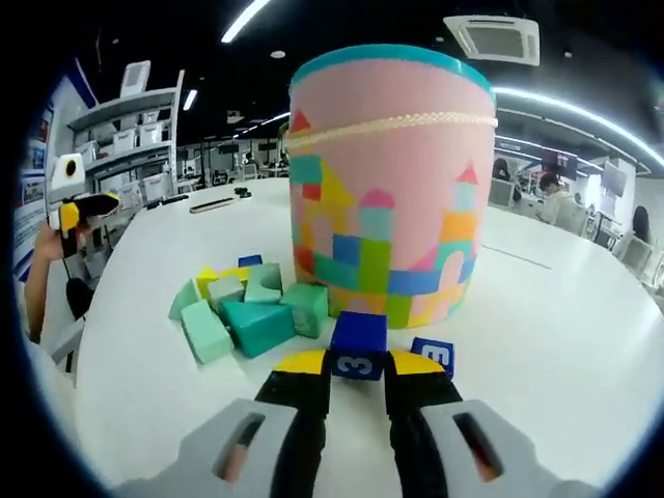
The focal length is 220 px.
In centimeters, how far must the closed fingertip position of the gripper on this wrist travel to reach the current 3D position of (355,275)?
4.7

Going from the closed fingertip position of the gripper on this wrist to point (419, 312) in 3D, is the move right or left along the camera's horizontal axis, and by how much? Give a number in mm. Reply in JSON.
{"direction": "right", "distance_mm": 43}

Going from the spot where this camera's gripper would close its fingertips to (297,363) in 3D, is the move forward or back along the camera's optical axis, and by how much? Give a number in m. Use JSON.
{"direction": "back", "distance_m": 0.043}

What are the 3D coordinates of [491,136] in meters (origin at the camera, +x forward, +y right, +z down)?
(0.119, 0.105, -0.086)

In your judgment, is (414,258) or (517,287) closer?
(414,258)

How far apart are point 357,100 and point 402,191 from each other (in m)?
0.061

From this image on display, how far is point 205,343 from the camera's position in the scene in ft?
0.376

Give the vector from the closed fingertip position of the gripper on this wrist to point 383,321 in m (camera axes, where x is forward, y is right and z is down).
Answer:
(0.006, 0.010, -0.012)

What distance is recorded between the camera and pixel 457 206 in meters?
0.126

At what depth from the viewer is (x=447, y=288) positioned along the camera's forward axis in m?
0.156

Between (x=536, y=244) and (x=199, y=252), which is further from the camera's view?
(x=536, y=244)

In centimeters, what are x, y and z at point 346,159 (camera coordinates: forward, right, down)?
(12.1, -0.2, -5.6)

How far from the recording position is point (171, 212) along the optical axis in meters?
0.603

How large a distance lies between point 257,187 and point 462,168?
1.153 m

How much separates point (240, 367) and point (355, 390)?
0.256 ft

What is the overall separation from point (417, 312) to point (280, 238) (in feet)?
0.859

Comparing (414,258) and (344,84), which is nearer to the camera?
(344,84)

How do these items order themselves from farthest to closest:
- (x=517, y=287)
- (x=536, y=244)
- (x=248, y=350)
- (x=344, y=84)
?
(x=536, y=244), (x=517, y=287), (x=248, y=350), (x=344, y=84)

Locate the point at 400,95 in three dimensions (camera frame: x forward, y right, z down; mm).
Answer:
(97, 29, -88)

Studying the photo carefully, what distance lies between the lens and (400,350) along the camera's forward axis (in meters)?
0.144

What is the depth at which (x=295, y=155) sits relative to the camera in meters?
0.149

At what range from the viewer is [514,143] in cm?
405.7

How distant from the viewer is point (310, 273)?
17.7 cm

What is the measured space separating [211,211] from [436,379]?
0.691 metres

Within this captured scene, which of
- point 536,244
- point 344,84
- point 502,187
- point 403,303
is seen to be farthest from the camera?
point 502,187

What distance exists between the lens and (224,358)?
124 millimetres

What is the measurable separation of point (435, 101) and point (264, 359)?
0.647 feet
